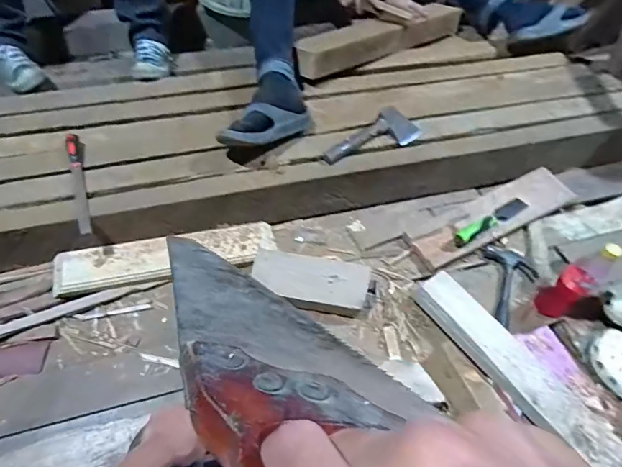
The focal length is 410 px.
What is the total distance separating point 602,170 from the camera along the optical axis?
1223 millimetres

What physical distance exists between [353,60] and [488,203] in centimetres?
53.9

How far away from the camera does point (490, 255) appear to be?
1.003 meters

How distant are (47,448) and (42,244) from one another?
0.439m

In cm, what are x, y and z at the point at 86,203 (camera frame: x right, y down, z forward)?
(-48.5, -6.2, 86.6)

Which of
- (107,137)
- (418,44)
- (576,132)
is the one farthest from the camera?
(418,44)

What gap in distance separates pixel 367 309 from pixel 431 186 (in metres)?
0.363

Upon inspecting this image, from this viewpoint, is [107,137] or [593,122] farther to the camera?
[593,122]

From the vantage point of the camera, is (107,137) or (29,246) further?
(107,137)

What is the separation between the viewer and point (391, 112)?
107.9cm

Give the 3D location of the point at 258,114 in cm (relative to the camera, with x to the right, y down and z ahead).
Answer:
(-11.7, -25.3, 92.0)

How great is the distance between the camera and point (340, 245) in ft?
3.265

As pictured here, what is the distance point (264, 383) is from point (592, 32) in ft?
6.077

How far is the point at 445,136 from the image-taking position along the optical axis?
1.089 m

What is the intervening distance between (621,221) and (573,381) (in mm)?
508

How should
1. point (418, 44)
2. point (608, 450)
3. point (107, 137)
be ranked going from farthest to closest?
point (418, 44), point (107, 137), point (608, 450)

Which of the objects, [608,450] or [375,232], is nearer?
[608,450]

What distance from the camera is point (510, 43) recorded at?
4.559ft

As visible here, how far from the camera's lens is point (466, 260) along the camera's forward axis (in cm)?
100.0

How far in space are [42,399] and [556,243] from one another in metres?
1.201

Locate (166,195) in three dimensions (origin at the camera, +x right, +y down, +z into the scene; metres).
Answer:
(-0.323, -0.080, 0.907)

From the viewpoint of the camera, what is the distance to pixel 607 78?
51.34 inches

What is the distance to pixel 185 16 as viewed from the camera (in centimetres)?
142.4
